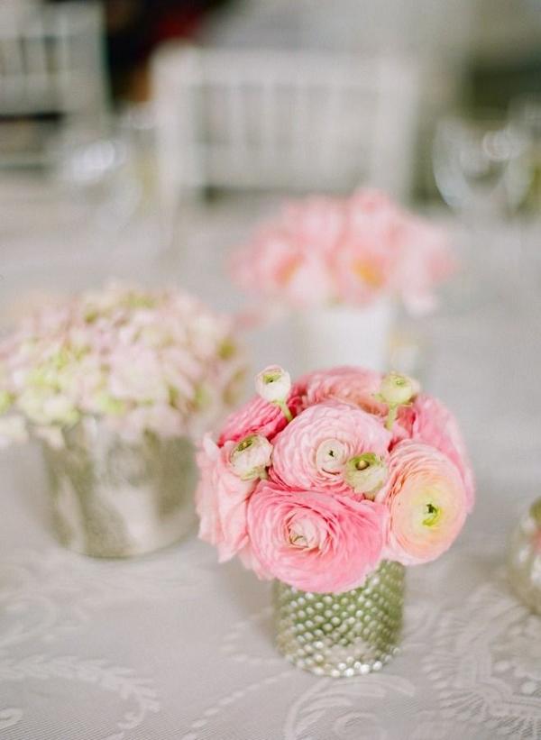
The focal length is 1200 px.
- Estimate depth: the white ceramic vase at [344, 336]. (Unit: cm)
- 91.0 centimeters.
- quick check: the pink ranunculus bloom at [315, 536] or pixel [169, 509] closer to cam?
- The pink ranunculus bloom at [315, 536].
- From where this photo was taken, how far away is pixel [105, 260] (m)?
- 1.249 meters.
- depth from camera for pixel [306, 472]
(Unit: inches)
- 24.8 inches.
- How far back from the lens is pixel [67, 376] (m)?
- 0.717 meters.
